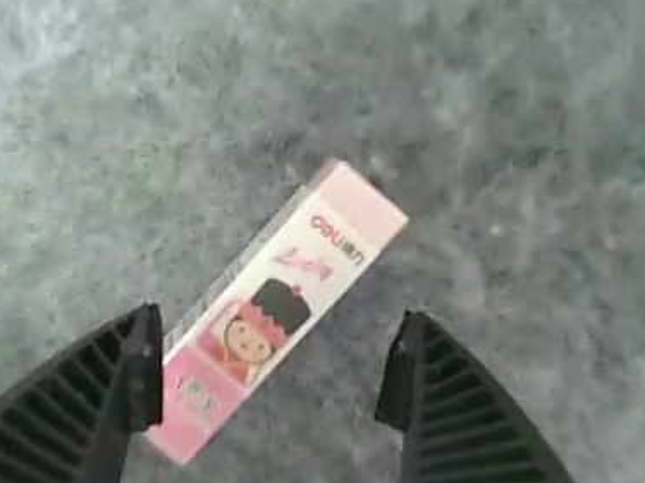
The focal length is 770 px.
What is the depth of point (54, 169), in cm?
14.5
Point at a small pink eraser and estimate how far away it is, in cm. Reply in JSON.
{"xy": [298, 269], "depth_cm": 13.1}
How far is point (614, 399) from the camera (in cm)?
14.8
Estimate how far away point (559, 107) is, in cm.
13.9
